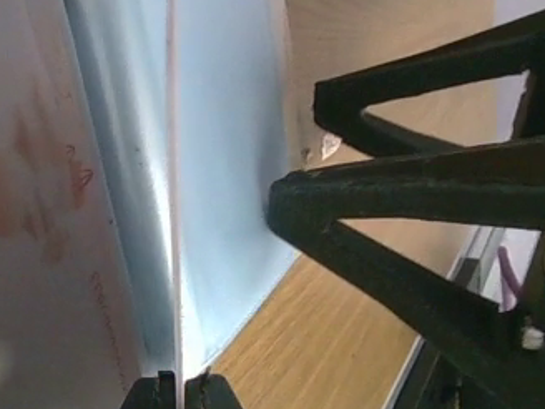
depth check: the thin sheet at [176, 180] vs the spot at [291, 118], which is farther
My answer is the spot at [291, 118].
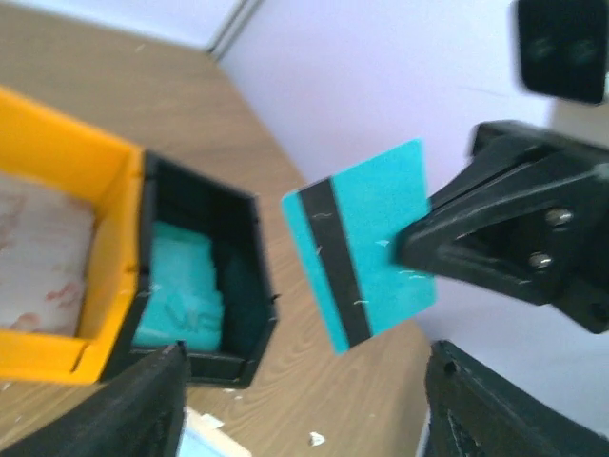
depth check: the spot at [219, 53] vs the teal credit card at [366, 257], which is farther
My answer is the spot at [219, 53].
